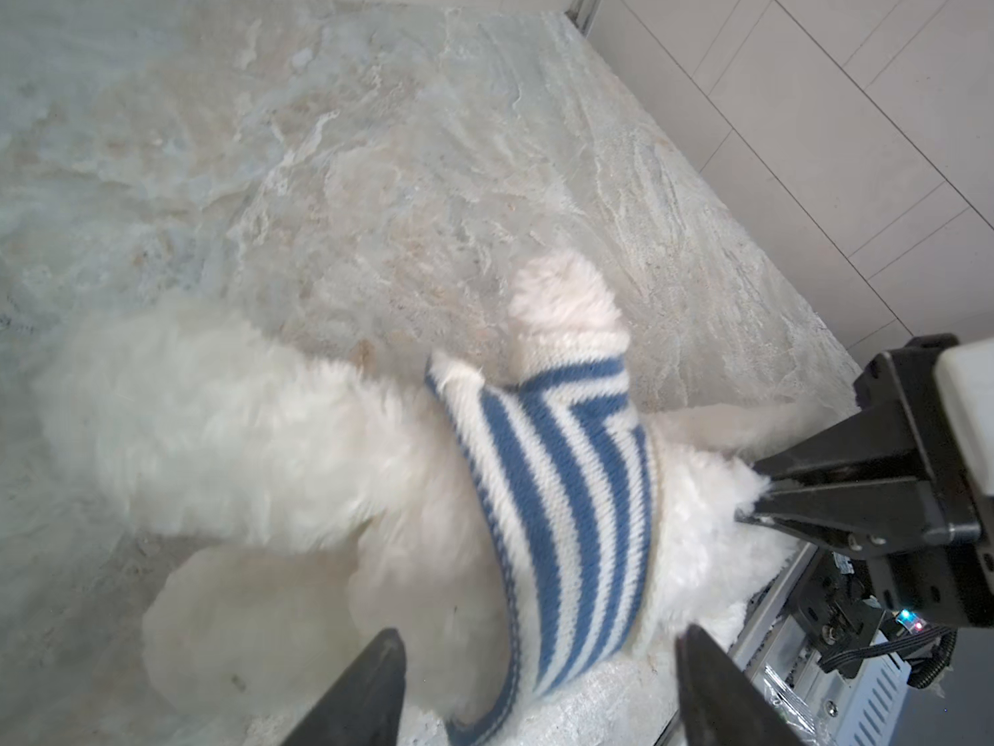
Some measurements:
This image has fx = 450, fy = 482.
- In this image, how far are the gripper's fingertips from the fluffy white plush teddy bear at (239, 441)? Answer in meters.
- 0.095 m.
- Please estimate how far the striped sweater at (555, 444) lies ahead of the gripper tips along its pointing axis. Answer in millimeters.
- 59 mm.
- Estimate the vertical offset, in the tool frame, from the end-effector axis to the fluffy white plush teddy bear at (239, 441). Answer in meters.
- 0.022 m up.
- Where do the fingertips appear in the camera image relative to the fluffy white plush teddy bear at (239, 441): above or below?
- Below.
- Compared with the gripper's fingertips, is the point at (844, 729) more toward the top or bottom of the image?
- Bottom.
